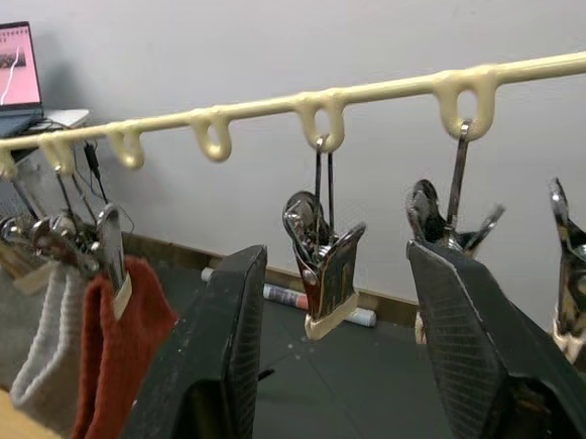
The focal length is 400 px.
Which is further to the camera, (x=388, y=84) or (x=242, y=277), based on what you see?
(x=388, y=84)

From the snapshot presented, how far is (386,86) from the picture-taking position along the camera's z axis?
0.142m

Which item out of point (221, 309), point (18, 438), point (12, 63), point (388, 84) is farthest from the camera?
point (12, 63)

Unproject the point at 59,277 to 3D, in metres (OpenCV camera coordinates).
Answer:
(-0.111, 0.027, 0.189)

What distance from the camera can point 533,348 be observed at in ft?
0.202

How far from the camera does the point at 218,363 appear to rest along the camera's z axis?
2.43 inches

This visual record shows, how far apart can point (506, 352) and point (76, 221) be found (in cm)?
18.9

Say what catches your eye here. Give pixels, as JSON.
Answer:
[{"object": "bare clip", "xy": [324, 277]}]

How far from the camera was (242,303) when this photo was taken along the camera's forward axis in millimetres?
74

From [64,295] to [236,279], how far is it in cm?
14.8

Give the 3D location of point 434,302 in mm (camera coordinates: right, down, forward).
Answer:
(32, 19, 89)

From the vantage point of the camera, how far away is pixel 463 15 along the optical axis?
0.669 meters

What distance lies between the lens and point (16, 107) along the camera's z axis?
1.019 m

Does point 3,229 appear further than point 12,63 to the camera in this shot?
No

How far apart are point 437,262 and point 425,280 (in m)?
0.010

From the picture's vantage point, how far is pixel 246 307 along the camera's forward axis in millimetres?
75

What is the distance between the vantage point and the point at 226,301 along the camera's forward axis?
74 mm

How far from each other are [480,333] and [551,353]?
0.035ft
